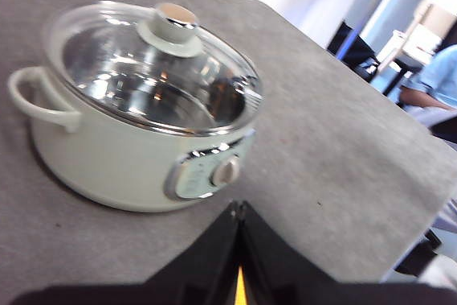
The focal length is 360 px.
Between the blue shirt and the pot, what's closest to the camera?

The pot is nearer the lens.

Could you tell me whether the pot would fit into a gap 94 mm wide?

no

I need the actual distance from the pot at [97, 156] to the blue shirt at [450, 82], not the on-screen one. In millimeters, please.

Estimated: 1624 mm.

